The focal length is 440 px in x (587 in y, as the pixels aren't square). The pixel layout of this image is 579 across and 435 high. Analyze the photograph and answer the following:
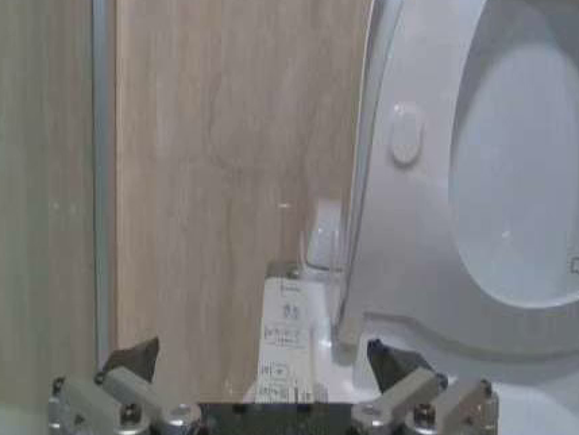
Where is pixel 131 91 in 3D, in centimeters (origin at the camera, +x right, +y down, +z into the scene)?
(-30.7, -18.3, 82.5)

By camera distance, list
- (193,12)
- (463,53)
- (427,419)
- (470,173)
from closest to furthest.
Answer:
(427,419)
(463,53)
(470,173)
(193,12)

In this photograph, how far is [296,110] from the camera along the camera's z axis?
832 mm

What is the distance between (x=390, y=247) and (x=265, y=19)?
1.502ft

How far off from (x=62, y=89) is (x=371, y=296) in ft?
1.865

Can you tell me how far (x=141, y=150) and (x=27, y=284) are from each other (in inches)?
11.34

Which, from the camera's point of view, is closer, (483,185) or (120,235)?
(483,185)

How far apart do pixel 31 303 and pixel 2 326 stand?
0.088 meters

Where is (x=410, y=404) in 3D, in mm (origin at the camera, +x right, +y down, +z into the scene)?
(40, 47, 152)

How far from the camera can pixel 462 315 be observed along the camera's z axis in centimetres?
51.9

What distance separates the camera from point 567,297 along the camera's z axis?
51.5cm

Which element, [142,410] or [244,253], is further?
[244,253]

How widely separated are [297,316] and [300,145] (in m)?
0.320

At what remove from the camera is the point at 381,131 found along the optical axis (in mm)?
468

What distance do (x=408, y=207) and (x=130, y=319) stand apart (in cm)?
63.3

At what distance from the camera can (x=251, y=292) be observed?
2.896 feet

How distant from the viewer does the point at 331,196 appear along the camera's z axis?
868 millimetres

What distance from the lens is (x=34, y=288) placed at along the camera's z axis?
668mm

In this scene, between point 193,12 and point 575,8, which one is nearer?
point 575,8

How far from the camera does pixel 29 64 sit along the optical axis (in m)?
0.602

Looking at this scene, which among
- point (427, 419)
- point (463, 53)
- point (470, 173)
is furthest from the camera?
point (470, 173)

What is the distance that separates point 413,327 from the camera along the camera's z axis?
21.07 inches

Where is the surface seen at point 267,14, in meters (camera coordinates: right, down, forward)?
(-0.042, -0.278, 0.800)
